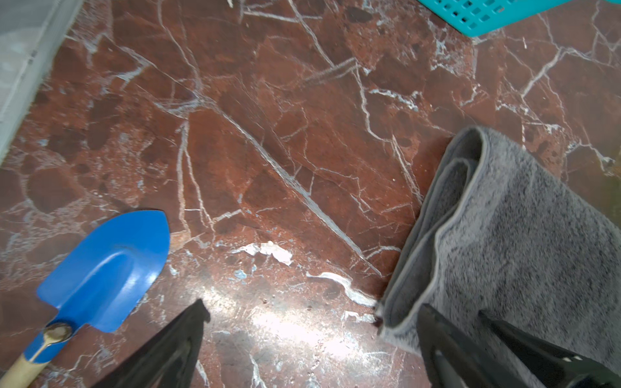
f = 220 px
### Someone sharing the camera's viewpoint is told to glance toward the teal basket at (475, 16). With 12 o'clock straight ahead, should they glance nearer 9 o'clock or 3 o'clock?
3 o'clock.

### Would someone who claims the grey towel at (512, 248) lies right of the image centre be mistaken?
No.

